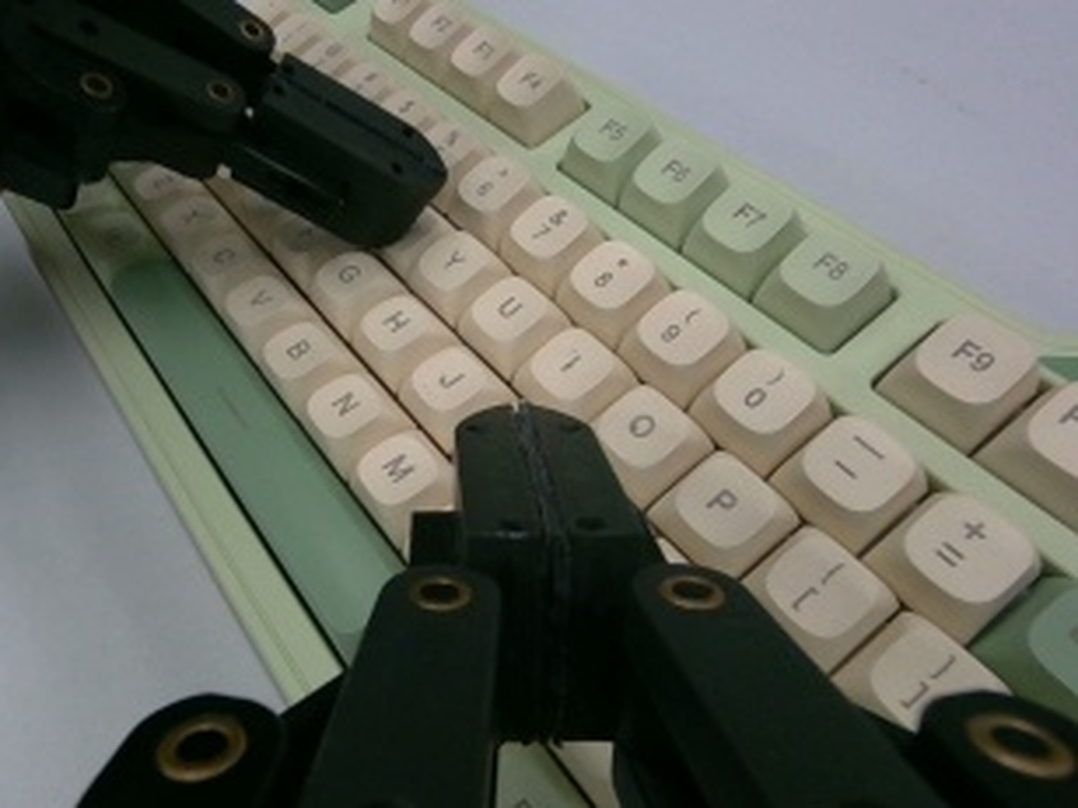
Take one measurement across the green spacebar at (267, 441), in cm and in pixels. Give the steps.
True span ≈ 1.7 cm
Opposite edges: (223, 470), (296, 423)
Apparent span = √((296 - 223)² + (470 - 423)²) = 87 px
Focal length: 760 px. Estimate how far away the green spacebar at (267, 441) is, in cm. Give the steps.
Depth = focal length · true span / apparent span = 760 · 1.7 / 87 = 14.9 cm
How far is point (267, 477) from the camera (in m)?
0.15
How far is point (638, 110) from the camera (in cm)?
17.4
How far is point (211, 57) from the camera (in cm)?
14.8
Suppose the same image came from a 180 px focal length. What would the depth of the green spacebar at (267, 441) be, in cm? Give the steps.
Depth = focal length · true span / apparent span = 180 · 1.7 / 87 = 3.5 cm
